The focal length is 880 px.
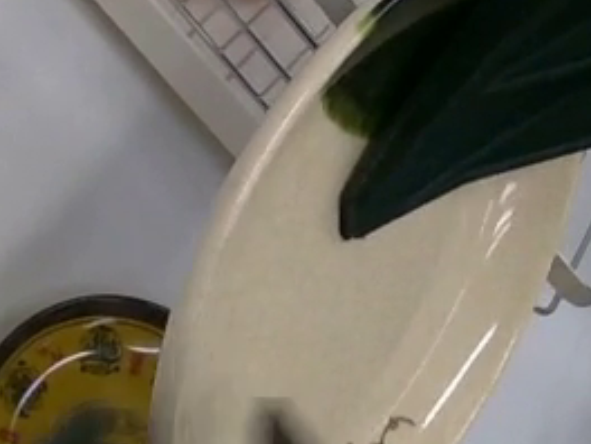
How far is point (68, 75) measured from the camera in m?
0.446

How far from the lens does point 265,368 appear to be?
18.3cm

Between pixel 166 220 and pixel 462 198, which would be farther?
pixel 166 220

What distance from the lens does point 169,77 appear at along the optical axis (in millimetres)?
462

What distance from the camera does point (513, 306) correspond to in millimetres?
262

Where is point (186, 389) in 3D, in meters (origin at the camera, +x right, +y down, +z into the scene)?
(-0.019, 0.030, 0.154)

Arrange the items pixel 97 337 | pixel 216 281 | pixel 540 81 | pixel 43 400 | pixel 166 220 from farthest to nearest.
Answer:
pixel 166 220 > pixel 97 337 > pixel 43 400 > pixel 540 81 > pixel 216 281

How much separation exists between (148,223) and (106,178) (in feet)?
0.101

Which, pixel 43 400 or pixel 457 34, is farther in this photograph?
pixel 43 400

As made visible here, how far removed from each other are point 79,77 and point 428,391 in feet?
0.906

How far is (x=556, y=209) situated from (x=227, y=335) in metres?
0.131

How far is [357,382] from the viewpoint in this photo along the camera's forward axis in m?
0.223

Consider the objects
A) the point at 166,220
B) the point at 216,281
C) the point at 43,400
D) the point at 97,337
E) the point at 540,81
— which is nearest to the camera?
the point at 216,281

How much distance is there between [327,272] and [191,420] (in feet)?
0.170

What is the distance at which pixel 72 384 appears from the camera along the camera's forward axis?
1.243 feet

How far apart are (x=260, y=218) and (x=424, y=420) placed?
0.361 ft

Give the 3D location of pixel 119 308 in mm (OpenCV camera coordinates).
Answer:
(-82, 40, 401)

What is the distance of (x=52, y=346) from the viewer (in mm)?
376

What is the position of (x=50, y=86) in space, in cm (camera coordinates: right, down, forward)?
(-12.2, -6.7, 43.6)

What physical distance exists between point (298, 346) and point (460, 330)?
0.250ft

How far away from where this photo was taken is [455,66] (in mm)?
172

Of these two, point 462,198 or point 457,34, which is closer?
point 457,34

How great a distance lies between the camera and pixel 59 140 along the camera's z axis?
42.8 centimetres
